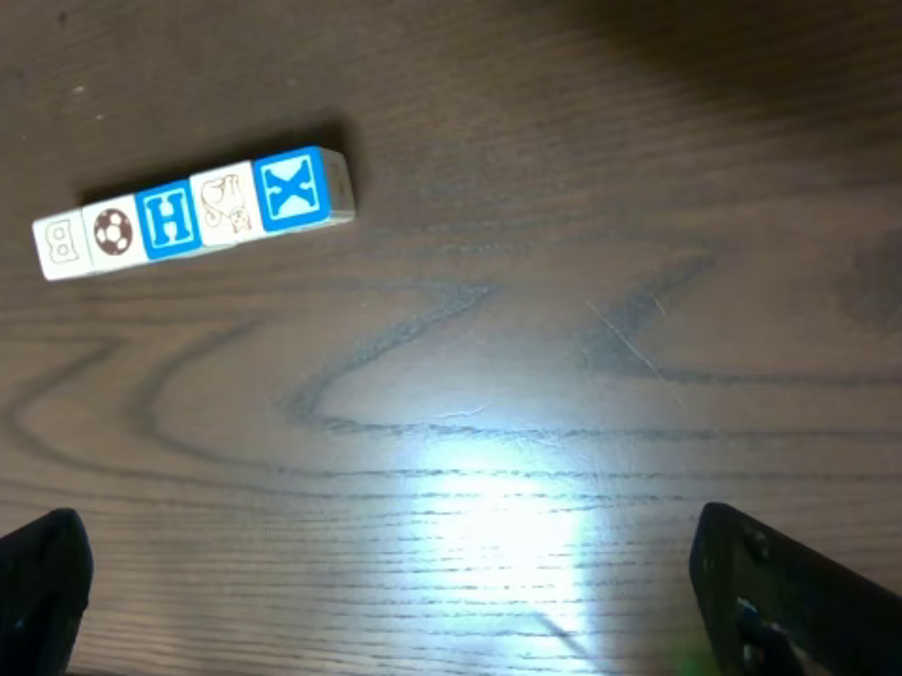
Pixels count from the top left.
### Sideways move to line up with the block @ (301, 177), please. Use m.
It comes to 0.031 meters left.

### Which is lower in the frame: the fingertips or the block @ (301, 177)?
In the frame, the fingertips appear lower than the block @ (301, 177).

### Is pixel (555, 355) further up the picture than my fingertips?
Yes.

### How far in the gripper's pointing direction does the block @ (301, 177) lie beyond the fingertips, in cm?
Approximately 17.0 centimeters.

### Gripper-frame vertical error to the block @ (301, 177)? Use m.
Move the gripper 0.029 meters up.

